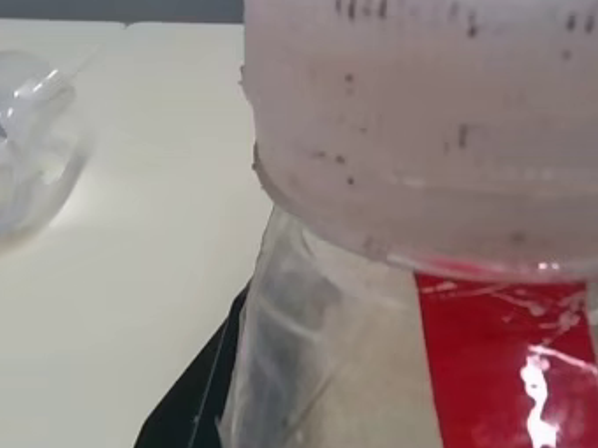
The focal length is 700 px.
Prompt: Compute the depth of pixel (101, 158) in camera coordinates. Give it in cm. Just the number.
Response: 38.2

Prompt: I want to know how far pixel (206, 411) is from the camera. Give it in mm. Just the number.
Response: 69

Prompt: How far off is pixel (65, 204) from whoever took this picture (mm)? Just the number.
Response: 347

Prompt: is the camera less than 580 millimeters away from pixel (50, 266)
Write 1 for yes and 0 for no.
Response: 1

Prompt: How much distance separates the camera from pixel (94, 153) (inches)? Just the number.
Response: 15.2

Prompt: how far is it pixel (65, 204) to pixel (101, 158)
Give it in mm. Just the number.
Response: 43

